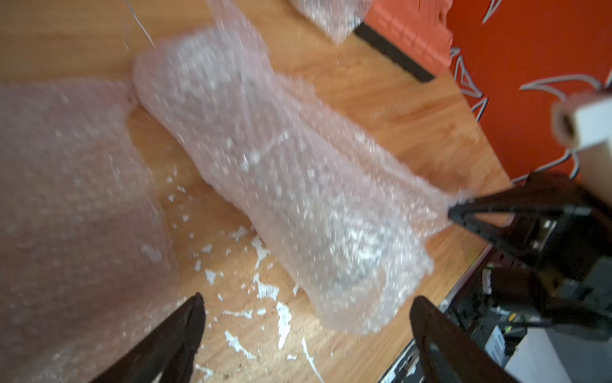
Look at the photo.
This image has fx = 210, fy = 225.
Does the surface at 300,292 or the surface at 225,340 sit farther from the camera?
the surface at 300,292
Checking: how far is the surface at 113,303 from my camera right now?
about 16.9 cm
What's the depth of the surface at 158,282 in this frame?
about 18.3 cm
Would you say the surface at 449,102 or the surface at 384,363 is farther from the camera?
the surface at 449,102
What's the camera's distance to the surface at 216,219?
about 21.4 cm
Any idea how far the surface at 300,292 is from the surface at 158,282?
about 13.1 cm
